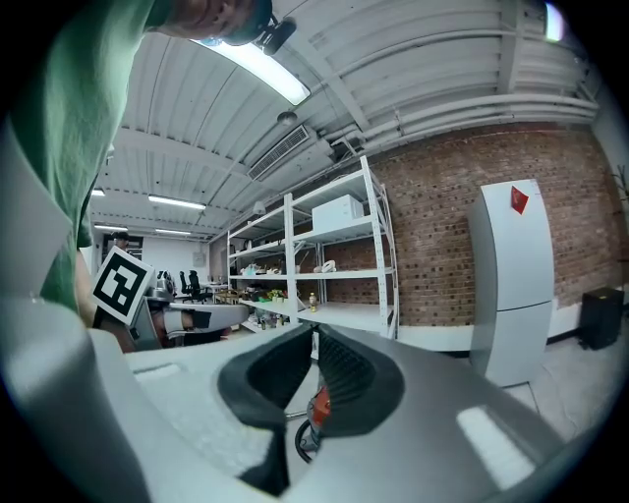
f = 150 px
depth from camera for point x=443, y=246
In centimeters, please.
Maybe 123.0 cm.
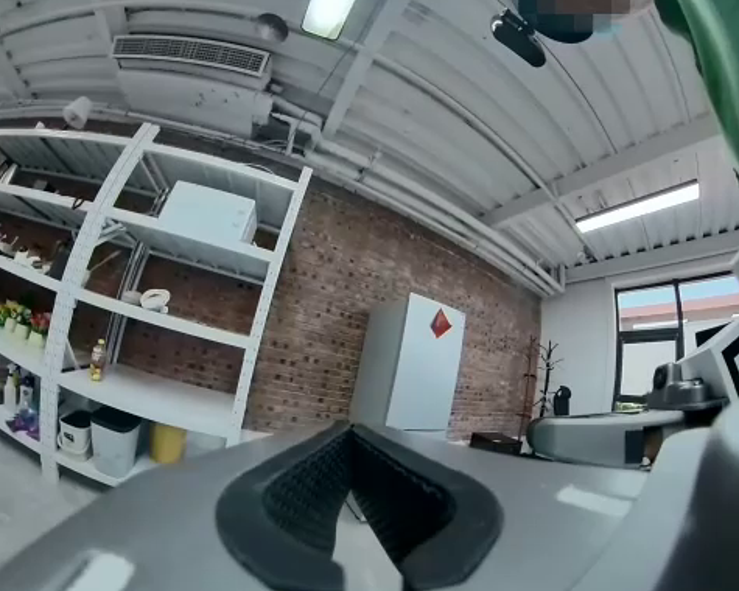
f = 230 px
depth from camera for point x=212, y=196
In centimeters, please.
Maybe 98.9 cm.
